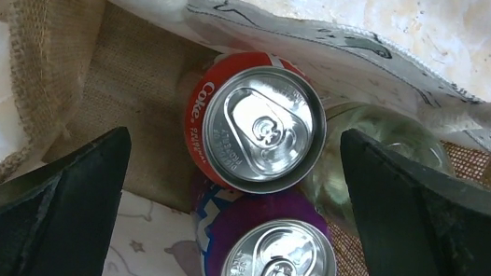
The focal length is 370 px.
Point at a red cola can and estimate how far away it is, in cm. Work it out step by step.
Location: (254, 112)
Endpoints: (185, 122), (325, 122)
Size in pixels = 325 - 185 = 140 px
Real size ~ 6.1 cm
Distance = focal length * real size / size in pixels = 370 * 6.1 / 140 = 16.1 cm
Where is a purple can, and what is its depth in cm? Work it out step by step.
Location: (269, 263)
Endpoints: (198, 243), (329, 243)
Size in pixels = 329 - 198 = 131 px
Real size ~ 6.1 cm
Distance = focal length * real size / size in pixels = 370 * 6.1 / 131 = 17.2 cm
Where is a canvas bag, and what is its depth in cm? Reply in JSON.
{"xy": [94, 70], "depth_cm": 24.3}
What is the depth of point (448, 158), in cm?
16.2
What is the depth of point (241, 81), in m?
0.150
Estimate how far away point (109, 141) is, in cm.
13.0
